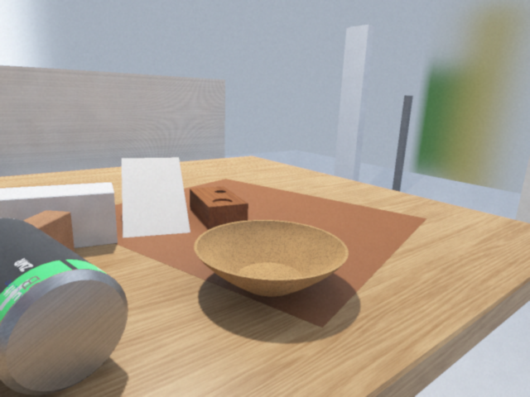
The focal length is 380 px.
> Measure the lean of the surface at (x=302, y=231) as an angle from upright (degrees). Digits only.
38
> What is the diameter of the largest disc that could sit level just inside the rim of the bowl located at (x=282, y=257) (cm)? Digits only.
12.2
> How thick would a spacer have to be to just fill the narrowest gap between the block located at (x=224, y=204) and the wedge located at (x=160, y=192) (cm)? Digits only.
1.2
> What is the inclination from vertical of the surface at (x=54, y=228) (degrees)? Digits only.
0
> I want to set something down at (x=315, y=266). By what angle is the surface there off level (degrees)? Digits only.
39
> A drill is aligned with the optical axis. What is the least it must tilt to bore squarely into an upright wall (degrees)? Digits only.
15
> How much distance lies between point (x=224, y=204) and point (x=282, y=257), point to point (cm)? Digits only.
11.9
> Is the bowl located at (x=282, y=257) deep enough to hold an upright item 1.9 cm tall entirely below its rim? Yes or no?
yes
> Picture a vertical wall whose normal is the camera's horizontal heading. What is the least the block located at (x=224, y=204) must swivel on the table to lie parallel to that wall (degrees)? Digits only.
65
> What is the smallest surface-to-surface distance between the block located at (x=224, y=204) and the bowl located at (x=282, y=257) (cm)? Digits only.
7.4
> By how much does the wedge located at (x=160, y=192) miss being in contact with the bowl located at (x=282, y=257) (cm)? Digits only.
8.7
